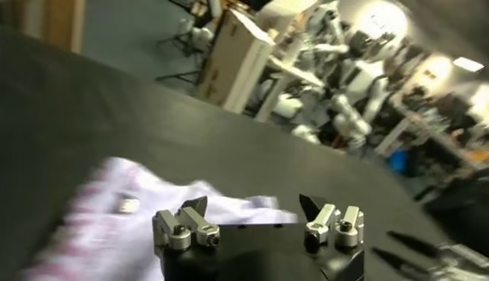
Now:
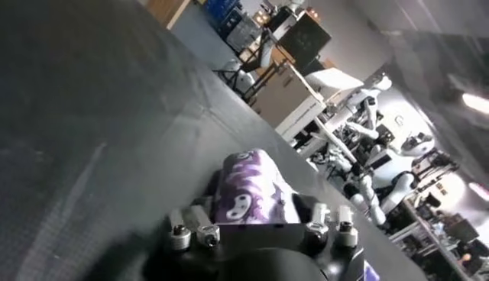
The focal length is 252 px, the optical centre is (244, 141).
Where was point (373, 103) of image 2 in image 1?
[334, 16]
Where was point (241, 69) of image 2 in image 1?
[194, 27]
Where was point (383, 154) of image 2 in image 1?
[354, 67]
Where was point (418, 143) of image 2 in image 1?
[382, 44]
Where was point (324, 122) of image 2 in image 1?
[281, 58]
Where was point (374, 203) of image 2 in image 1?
[354, 117]
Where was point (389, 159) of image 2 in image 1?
[359, 70]
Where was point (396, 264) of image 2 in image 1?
[355, 180]
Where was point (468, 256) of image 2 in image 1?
[461, 130]
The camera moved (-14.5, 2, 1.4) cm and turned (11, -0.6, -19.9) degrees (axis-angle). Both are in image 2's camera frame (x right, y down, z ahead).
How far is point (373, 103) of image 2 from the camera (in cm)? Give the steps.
In image 1: (334, 16)
Lens distortion: small
Corrected for the turn = (334, 16) rotated by (-11, 0.6, 19.9) degrees = (359, 106)
Disparity in x = 359 - 373 = -14 px
Pixels from centre = 359 - 244 = 115 px
Depth = (focal length * move right - pixels from centre * move ahead) / disparity = (252 * (-14.5) - 115 * 1.4) / (-14) = (-3654 - 161) / (-14) = -3815 / (-14) = 272.5 cm
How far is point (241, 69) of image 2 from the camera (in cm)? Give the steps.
In image 1: (194, 27)
Lens distortion: small
Corrected for the turn = (194, 27) rotated by (-11, 0.6, 19.9) degrees = (231, 72)
Disparity in x = 231 - 241 = -10 px
Pixels from centre = 231 - 244 = -13 px
Depth = (focal length * move right - pixels from centre * move ahead) / disparity = (252 * (-14.5) - (-13) * 1.4) / (-10) = (-3654 - (-18.2)) / (-10) = -3635.8 / (-10) = 363.6 cm
